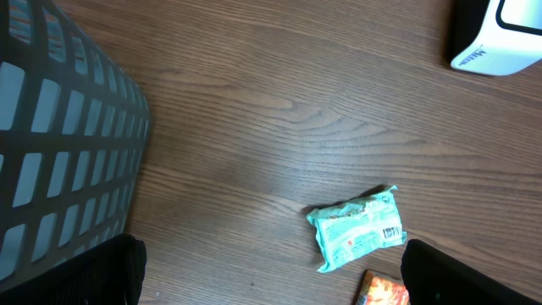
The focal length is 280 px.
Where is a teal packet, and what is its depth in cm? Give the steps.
Location: (358, 225)
Endpoints: (348, 200), (364, 254)
Apparent size = √((364 - 348)² + (254 - 200)²) = 56 px
Real size ≈ 6.9 cm
Depth = focal length · real size / apparent size = 280 · 6.9 / 56 = 34.5 cm
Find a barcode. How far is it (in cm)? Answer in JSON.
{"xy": [392, 232], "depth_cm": 34.3}
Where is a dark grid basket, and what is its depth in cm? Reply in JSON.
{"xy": [76, 114], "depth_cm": 15.8}
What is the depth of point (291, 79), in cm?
35.4
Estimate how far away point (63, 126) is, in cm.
14.9
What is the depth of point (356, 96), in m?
0.361
